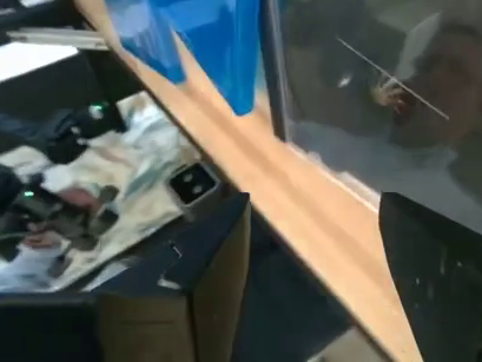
### The blue case near (143, 30) is how far from the camera? Tell me briefly.
It's about 35.2 cm away.

### Alignment to the blue case near (143, 30), two components please: lateral and vertical. Tell me briefly.
14.4 cm left and 3.6 cm up, roughly.

